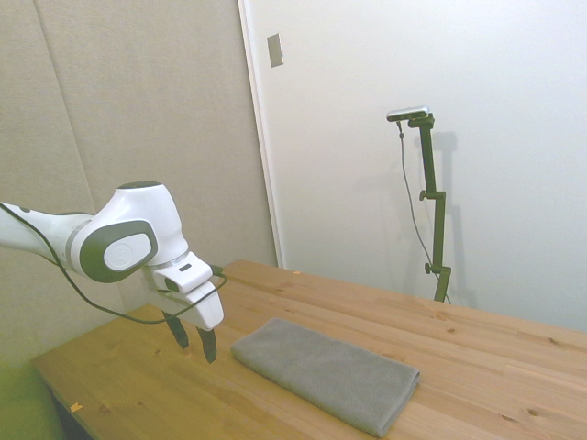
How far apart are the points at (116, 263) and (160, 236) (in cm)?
8.4
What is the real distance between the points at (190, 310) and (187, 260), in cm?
8.4
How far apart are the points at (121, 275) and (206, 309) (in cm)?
14.3
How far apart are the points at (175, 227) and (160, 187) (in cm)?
7.0
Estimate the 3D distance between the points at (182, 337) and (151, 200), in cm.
31.0
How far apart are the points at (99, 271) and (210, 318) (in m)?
0.186
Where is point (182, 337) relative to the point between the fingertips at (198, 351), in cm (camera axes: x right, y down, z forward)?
-3.6, -2.1, 1.7
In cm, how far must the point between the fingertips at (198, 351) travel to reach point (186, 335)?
4.5
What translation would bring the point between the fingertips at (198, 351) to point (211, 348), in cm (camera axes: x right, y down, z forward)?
3.5, -2.1, -4.3
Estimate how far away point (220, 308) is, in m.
0.616
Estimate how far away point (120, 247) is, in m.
0.520
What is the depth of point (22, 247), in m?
0.534
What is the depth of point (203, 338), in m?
0.648
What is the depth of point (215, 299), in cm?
60.8
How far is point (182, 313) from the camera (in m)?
0.643
